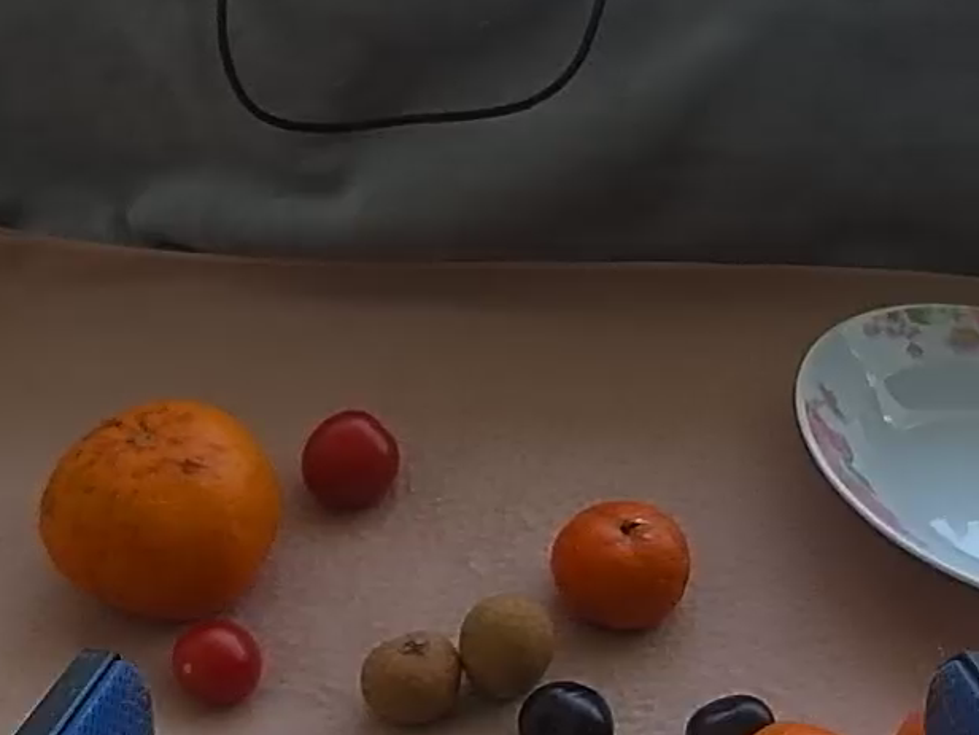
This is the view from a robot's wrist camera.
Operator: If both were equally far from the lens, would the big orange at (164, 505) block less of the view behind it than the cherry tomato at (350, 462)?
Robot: no
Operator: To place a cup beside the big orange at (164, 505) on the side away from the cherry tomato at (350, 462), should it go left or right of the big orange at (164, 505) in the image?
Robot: left
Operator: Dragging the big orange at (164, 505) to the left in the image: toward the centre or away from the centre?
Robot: away from the centre
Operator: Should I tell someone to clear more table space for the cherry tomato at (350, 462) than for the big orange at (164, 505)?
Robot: no
